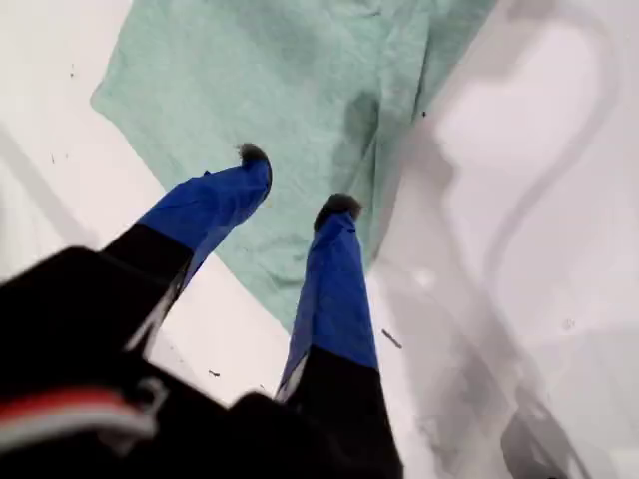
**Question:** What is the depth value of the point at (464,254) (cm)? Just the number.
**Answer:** 28.1

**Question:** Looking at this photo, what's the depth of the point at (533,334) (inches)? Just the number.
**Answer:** 10.7

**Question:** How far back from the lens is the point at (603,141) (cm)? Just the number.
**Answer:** 24.2

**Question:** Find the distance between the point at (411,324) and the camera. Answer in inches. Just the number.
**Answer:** 12.0

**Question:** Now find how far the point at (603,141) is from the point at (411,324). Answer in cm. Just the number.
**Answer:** 14.4

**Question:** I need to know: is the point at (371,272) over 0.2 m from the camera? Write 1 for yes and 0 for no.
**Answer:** 1

